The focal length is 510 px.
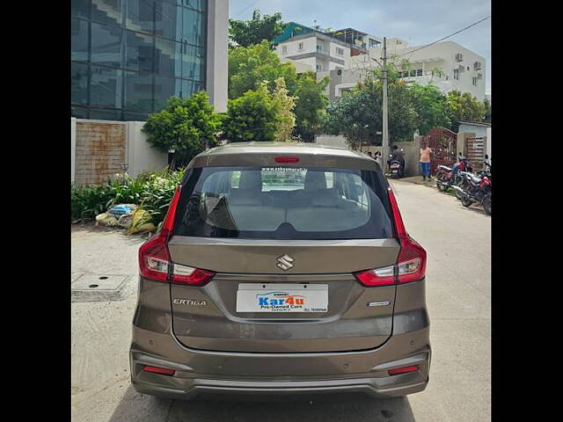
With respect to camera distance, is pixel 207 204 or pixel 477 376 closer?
pixel 207 204

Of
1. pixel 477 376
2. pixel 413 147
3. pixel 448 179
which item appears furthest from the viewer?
pixel 413 147

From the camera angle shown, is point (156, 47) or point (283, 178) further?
point (156, 47)

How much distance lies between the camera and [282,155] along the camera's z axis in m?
2.79

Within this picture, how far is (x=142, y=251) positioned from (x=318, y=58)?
62518 millimetres

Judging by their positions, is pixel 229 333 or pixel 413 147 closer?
pixel 229 333

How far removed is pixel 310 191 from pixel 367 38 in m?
76.0

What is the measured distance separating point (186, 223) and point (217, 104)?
56.3ft

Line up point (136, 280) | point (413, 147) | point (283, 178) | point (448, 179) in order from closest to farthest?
point (283, 178) < point (136, 280) < point (448, 179) < point (413, 147)

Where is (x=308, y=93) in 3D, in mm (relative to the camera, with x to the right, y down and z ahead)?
(1845, -8077, 35312)

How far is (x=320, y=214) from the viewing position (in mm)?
2801

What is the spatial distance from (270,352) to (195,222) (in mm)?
772

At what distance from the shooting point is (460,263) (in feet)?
24.3

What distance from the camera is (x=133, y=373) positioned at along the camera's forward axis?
8.79 feet

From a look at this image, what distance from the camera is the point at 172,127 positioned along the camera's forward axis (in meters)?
14.6

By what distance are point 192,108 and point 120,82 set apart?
118 inches

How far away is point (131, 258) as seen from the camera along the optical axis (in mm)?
7148

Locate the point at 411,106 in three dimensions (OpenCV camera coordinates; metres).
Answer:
(6.91, -5.55, 27.36)

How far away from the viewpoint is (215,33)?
18922 mm

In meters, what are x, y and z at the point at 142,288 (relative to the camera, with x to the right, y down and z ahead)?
(-0.72, 0.41, 2.67)

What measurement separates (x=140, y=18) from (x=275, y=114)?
17.7 feet

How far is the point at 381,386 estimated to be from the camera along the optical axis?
257 cm

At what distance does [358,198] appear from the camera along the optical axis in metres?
2.97
